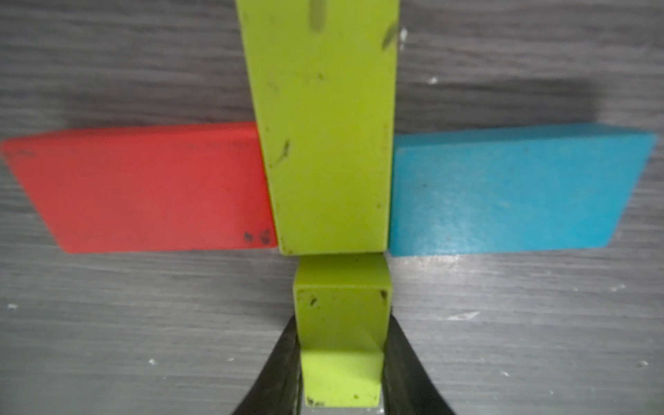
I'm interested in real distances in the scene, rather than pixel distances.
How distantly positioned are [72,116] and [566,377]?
0.208 metres

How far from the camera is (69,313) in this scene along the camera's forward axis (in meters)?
0.093

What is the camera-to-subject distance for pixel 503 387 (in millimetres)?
110

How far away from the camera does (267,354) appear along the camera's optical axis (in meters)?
0.102

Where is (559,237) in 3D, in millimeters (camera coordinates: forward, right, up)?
(62, 59, -10)

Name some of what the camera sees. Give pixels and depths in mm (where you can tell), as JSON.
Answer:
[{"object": "lime block", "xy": [341, 377]}, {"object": "blue block", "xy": [503, 194], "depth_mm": 57}, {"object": "red block", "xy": [144, 186], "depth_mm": 57}]

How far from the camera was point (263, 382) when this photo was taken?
0.203ft

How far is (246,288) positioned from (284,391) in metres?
0.035

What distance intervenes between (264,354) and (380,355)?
54 mm

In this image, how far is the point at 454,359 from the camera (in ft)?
0.335

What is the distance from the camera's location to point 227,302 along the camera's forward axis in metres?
0.090

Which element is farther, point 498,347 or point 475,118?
point 498,347

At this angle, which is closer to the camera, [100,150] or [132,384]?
[100,150]

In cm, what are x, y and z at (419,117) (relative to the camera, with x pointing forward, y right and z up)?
(6.3, 2.2, 2.1)

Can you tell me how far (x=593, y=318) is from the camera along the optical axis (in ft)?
0.299

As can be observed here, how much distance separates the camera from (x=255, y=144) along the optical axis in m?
0.053

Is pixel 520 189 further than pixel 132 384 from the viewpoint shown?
No

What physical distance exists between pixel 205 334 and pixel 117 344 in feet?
0.133
